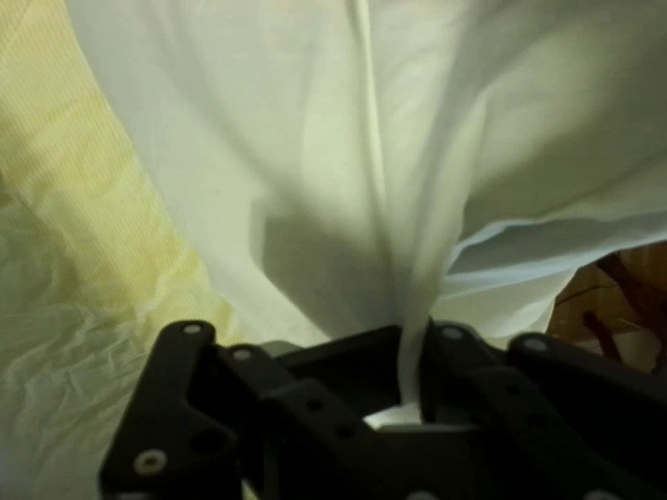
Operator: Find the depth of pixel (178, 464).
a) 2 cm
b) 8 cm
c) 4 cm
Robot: b
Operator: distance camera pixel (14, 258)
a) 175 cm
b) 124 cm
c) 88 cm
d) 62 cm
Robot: c
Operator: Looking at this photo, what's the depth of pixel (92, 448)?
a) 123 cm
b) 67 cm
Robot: a
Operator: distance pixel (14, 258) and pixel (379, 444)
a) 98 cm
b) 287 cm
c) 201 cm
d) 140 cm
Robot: a
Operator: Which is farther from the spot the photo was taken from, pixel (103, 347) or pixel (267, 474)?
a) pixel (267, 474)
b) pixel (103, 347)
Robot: b
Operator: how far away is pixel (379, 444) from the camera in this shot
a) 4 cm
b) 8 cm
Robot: b
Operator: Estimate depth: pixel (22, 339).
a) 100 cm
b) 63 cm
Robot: a
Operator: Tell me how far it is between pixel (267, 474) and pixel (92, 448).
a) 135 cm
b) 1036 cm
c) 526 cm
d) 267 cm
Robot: a
